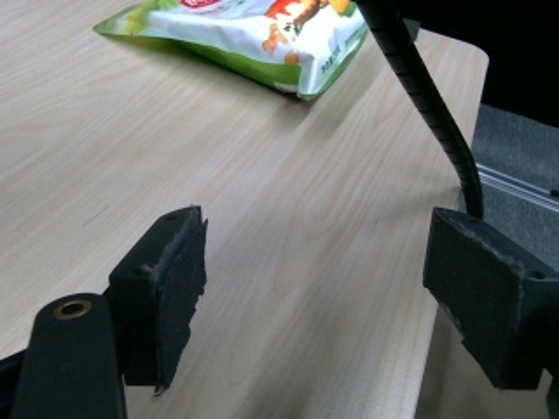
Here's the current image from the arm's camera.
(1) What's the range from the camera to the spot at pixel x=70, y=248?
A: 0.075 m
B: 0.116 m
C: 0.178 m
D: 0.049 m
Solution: C
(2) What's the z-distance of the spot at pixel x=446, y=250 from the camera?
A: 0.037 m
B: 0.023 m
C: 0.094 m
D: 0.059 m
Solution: C
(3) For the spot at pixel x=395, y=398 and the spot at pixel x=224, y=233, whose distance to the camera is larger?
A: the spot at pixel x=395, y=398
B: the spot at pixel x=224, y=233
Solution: B
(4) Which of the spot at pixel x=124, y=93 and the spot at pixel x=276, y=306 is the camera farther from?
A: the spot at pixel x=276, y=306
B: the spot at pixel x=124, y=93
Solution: B
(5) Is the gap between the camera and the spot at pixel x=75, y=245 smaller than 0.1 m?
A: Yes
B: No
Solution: B
